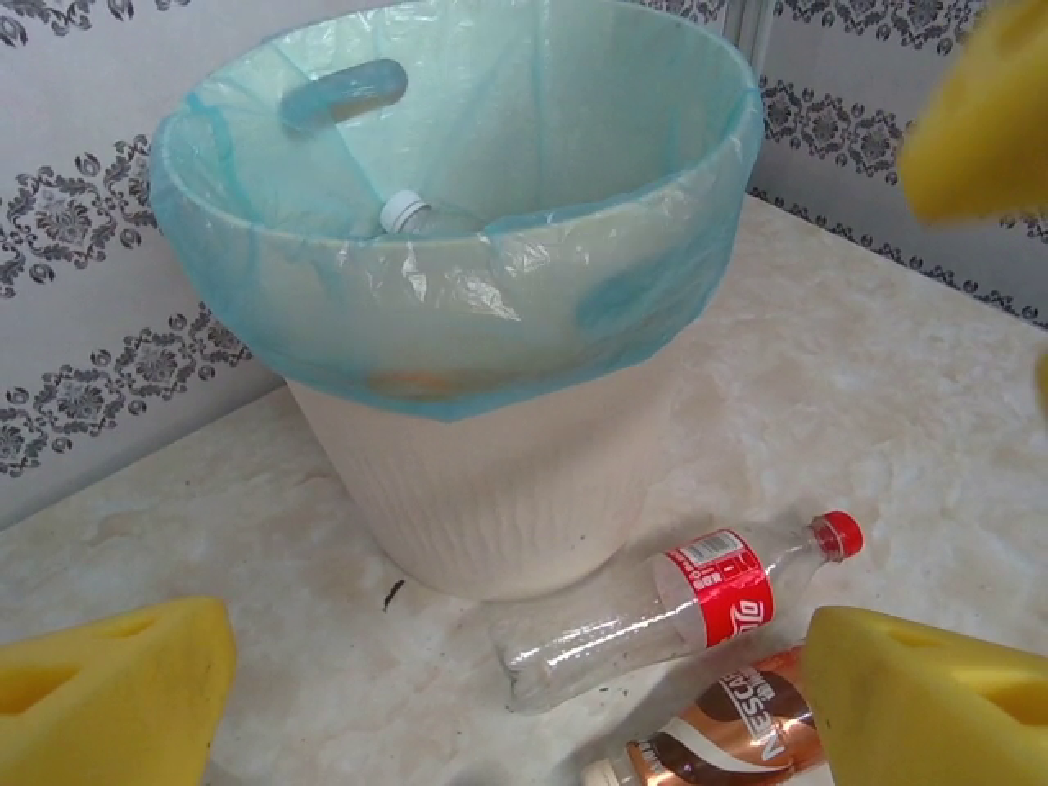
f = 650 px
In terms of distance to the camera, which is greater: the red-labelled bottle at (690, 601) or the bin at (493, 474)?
red-labelled bottle

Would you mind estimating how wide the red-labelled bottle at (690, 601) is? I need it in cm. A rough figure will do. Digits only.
6

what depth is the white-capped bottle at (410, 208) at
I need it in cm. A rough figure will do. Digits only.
44

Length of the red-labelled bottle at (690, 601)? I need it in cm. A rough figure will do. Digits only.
24

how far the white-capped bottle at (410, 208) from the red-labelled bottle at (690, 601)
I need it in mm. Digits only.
311

